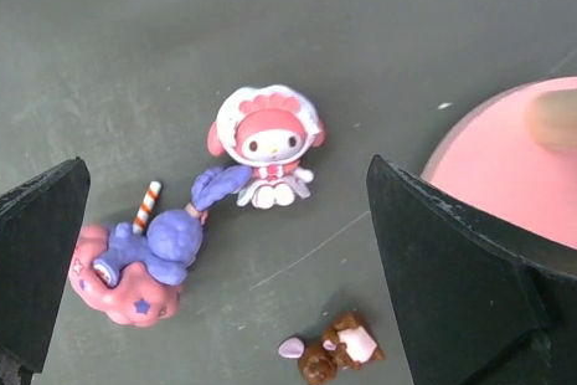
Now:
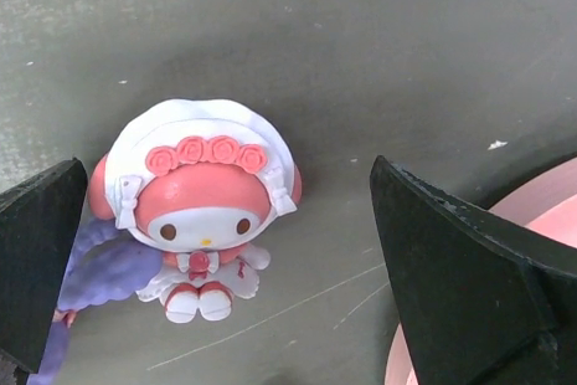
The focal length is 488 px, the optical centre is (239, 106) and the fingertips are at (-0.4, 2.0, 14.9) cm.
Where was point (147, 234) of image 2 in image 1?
[241, 154]
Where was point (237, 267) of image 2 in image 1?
[294, 178]
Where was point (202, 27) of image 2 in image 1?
[256, 57]
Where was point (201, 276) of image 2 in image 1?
[274, 178]
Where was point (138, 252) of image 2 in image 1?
[237, 168]
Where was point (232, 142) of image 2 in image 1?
[280, 95]
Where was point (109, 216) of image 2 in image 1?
[220, 150]
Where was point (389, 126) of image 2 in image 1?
[373, 100]
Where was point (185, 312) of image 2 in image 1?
[267, 201]
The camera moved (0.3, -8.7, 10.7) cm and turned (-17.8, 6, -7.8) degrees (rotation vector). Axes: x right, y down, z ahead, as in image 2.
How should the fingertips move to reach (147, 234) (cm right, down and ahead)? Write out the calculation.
In image 1: (241, 154)
Lens distortion: small
Without the rotation = (241, 154) rotated by (17.8, -6, 7.8) degrees = (193, -3)
Parallax in y = -3 - 234 = -237 px
Pixels from centre = -3 - 106 = -109 px
Depth = (focal length * move down - pixels from centre * move ahead) / parallax = (488 * (-8.7) - (-109) * 10.7) / (-237) = (-4245.6 - (-1166.3)) / (-237) = -3079.3 / (-237) = 13.0 cm
Right of the camera = (x - centre x) * depth / focal length = (147 - 239) * 13.0 / 488 = -2.5 cm
Down from the camera = (y - centre y) * depth / focal length = (234 - 106) * 13.0 / 488 = 3.4 cm
Offset = (right, down, depth) - fingertips = (-2.5, 3.4, 13.0) - (-0.4, 2.0, 14.9) = (-2.1, 1.4, -1.9) cm
Between the fingers? maybe
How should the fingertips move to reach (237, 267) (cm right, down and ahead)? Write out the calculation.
In image 1: (294, 178)
Lens distortion: small
Without the rotation = (294, 178) rotated by (17.8, -6, 7.8) degrees = (243, 29)
Parallax in y = 29 - 267 = -238 px
Pixels from centre = 29 - 106 = -77 px
Depth = (focal length * move down - pixels from centre * move ahead) / parallax = (488 * (-8.7) - (-77) * 10.7) / (-238) = (-4245.6 - (-823.9)) / (-238) = -3421.7 / (-238) = 14.4 cm
Right of the camera = (x - centre x) * depth / focal length = (237 - 239) * 14.4 / 488 = -0.1 cm
Down from the camera = (y - centre y) * depth / focal length = (267 - 106) * 14.4 / 488 = 4.8 cm
Offset = (right, down, depth) - fingertips = (-0.1, 4.8, 14.4) - (-0.4, 2.0, 14.9) = (0.3, 2.8, -0.5) cm
Between the fingers? maybe
